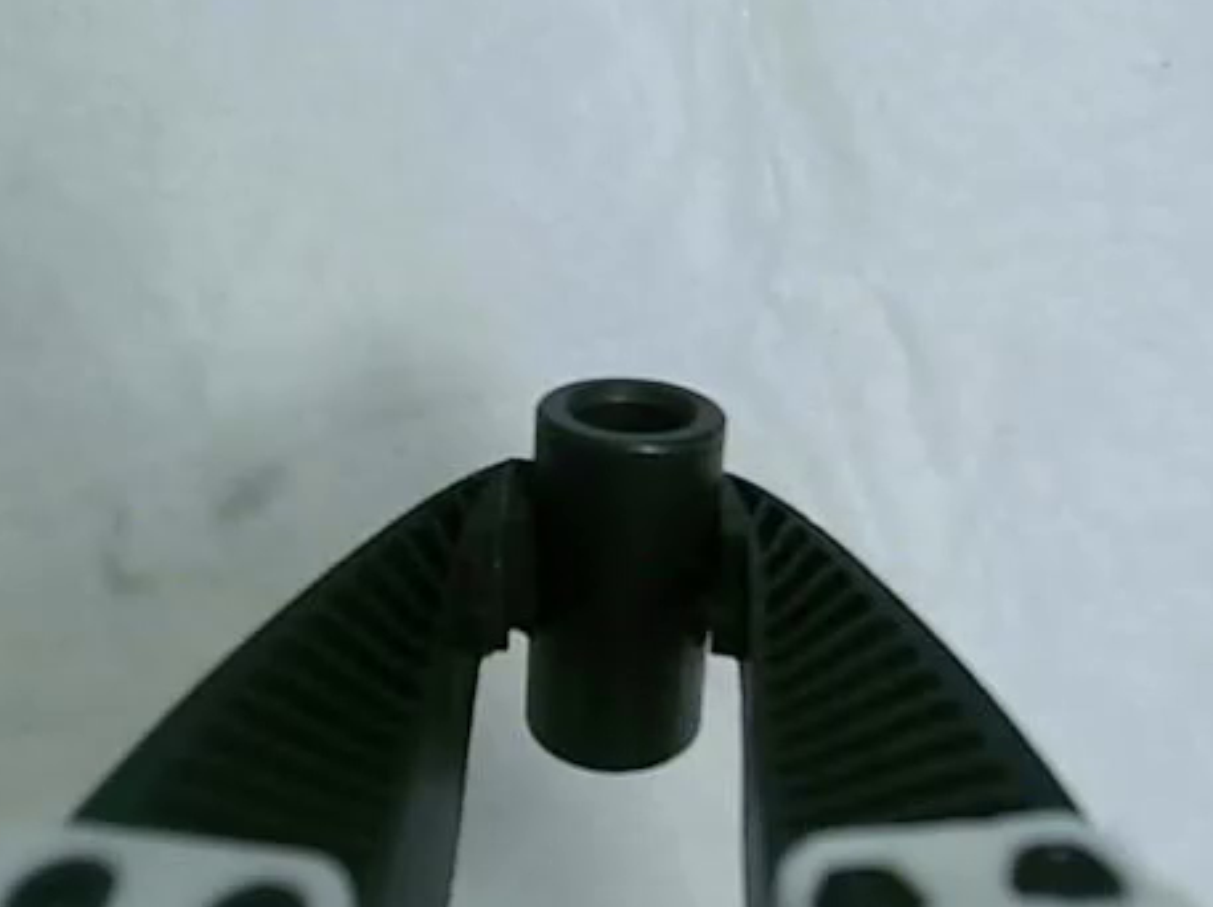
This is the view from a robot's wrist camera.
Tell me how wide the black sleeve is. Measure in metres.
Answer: 0.020 metres
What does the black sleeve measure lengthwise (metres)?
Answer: 0.043 metres
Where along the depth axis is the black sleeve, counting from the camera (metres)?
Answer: 0.123 metres
